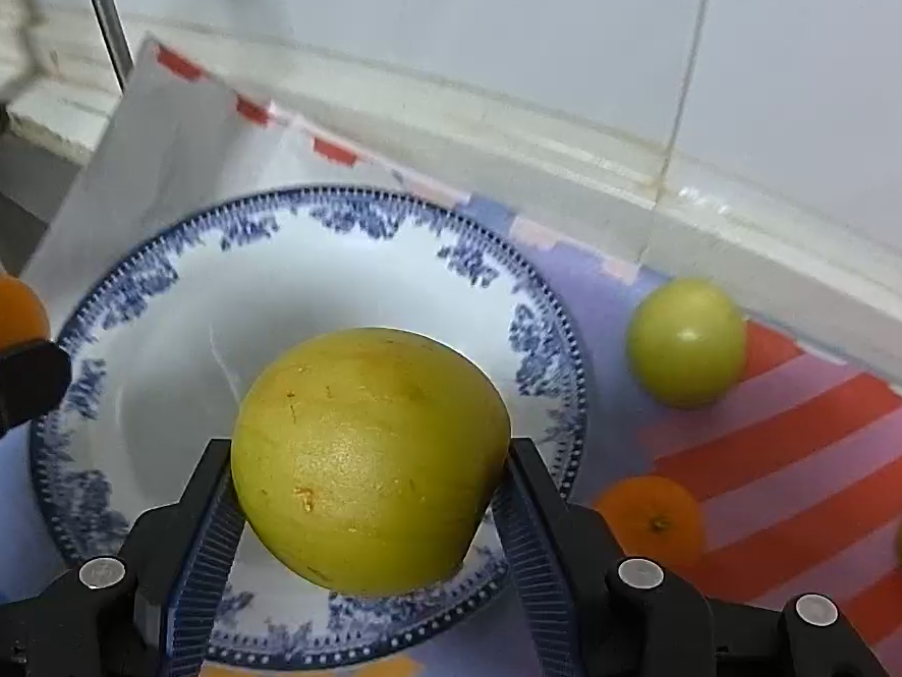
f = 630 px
Suppose a fan blew on the blue-rimmed white plate located at (182,325) from the side that faces the centre of the picture. Which way would it get pushed, right or left?
Answer: Left
If the photo is rotated 180 degrees, on which side of the small orange located at (652,514) does the large green fruit located at (369,449) appear, right or left?
Answer: Right
With view-space z negative in front of the camera, would the small orange located at (652,514) or the large green fruit located at (369,449) have a z of smaller magnitude? Answer the small orange located at (652,514) or the large green fruit located at (369,449).
Answer: The large green fruit
Suppose a detector swapped the horizontal pixel positions of the small orange located at (652,514) and the large green fruit located at (369,449), with x growing rightward. Would the x-value it gives the small orange located at (652,514) be too large or too small?
Answer: Too small
If arms enter from the left and right edges of the photo and the nearer arm always does the grasp, should the right arm take the blue-rimmed white plate located at (182,325)?
Answer: No
